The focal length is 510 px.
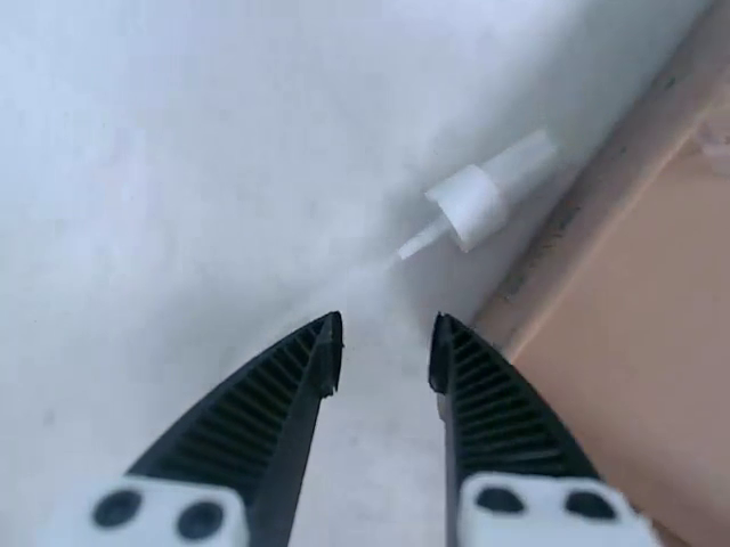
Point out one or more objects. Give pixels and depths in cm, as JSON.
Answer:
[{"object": "cardboard box", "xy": [640, 342], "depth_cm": 20.7}, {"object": "bench", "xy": [171, 137], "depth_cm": 18.8}]

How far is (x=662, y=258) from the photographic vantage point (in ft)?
0.67

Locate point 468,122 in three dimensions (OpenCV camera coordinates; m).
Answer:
(0.034, -0.055, 0.188)

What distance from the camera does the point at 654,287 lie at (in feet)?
0.67

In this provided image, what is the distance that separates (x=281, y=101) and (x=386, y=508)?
15.5 cm

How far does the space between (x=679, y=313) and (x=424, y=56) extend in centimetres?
14.1

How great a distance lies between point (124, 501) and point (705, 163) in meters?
0.22

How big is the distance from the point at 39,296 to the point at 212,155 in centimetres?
8.4

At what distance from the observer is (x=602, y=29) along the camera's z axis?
0.610 ft

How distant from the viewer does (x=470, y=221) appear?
172 mm

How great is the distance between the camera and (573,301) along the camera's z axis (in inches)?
8.21

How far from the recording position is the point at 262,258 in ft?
0.62

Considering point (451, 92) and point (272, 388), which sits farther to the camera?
point (451, 92)

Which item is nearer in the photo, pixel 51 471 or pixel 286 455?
pixel 286 455

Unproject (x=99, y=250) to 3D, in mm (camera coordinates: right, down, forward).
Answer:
(-101, -9, 191)

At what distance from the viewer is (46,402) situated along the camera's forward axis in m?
0.20

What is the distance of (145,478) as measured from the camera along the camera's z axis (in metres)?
0.08
